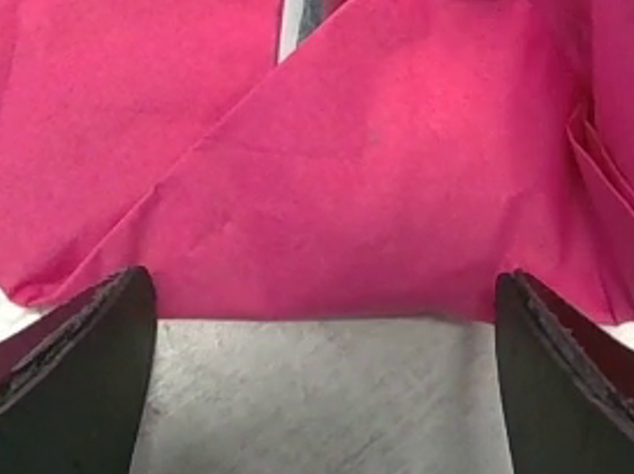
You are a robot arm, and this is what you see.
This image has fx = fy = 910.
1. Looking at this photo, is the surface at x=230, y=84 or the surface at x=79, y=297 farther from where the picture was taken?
The surface at x=230, y=84.
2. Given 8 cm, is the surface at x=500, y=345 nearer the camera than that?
No.
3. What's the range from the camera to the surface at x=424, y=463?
16.1 cm.
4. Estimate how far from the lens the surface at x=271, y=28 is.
16.9 cm.
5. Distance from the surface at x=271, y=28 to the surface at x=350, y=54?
2.3 cm.
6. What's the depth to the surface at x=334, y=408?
16.0 cm.
